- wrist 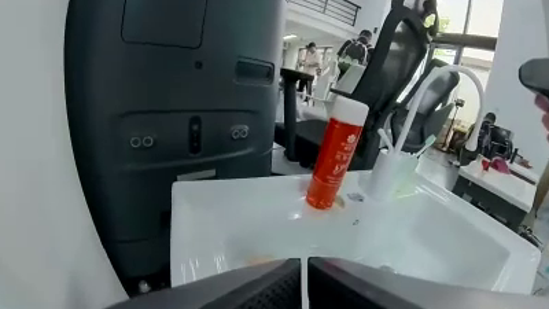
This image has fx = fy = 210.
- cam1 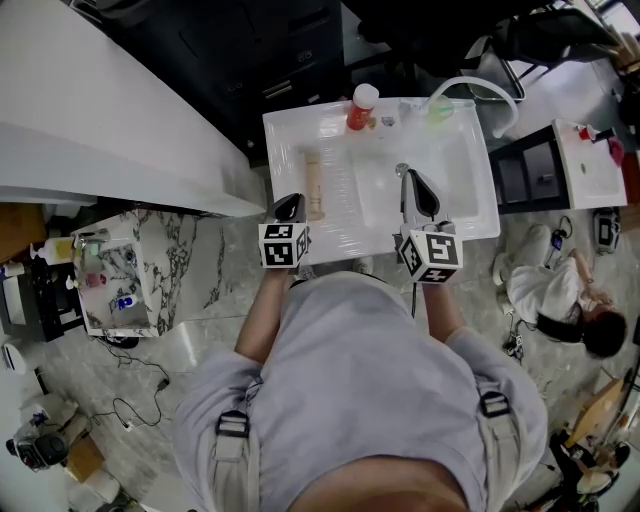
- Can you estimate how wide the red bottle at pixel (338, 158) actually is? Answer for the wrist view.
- Approximately 2.2 inches
